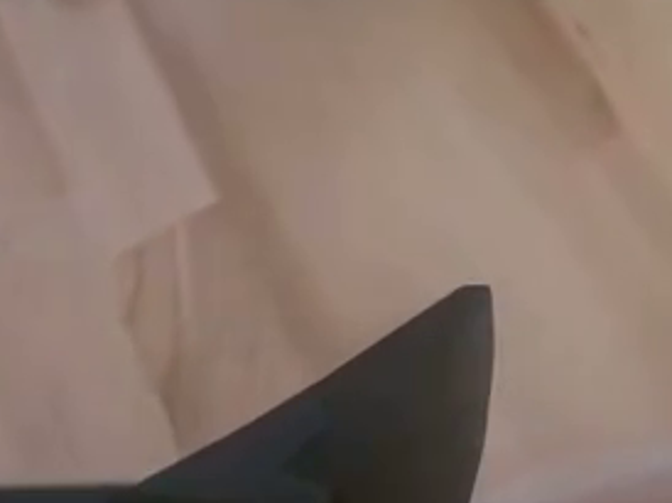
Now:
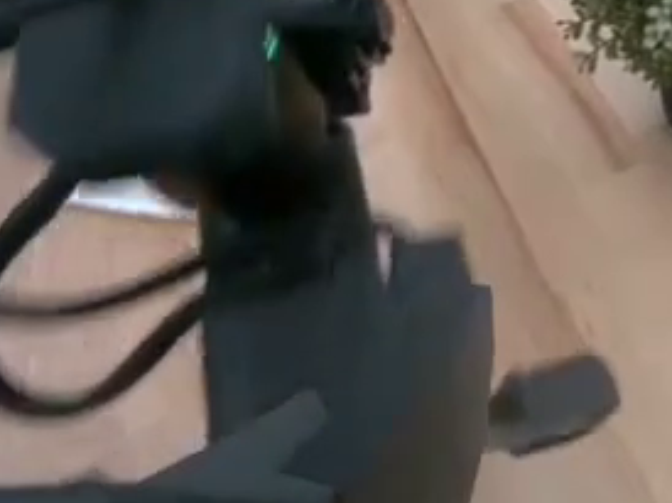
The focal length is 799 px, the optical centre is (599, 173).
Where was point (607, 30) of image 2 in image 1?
out of view
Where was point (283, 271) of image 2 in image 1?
moved
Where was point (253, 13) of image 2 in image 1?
moved
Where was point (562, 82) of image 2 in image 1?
out of view
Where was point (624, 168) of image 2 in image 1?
out of view
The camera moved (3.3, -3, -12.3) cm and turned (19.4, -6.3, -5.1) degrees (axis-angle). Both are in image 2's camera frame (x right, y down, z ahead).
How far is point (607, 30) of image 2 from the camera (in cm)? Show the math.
Match in image 1: out of view, so can't triangulate
Depth ≈ 42.2 cm
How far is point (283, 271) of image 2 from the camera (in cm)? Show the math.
Match in image 1: it moved, so can't triangulate
Depth ≈ 22.9 cm
